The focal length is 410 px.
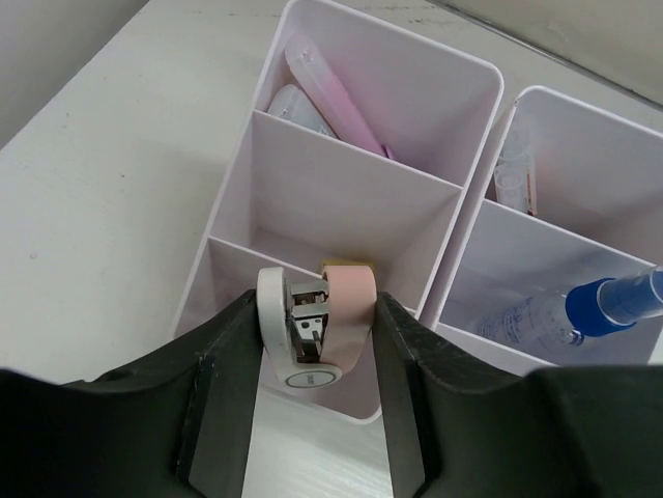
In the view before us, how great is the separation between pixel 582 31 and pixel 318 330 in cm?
41.6

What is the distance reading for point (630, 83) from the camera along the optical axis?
399mm

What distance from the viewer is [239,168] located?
175 mm

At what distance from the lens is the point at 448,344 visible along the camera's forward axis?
0.09 m

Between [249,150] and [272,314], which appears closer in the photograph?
[272,314]

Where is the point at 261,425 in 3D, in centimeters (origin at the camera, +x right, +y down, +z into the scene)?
(-4.1, 9.5, 22.4)

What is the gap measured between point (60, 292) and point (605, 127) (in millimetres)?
292

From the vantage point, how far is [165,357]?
8.5cm

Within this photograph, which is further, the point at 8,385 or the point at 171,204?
the point at 171,204

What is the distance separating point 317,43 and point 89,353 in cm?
20.1

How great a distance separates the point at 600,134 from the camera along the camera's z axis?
0.17 meters

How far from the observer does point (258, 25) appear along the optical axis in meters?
0.33

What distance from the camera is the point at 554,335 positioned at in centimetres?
18.4

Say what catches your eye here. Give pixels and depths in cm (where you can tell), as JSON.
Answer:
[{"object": "pink highlighter", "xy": [332, 100], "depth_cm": 18.5}, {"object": "blue-capped clear bottle", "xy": [580, 307]}]

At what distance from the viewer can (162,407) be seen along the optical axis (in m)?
0.06

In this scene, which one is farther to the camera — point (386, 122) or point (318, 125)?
point (386, 122)

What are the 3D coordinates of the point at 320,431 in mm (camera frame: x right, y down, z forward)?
(-8, 100, 228)
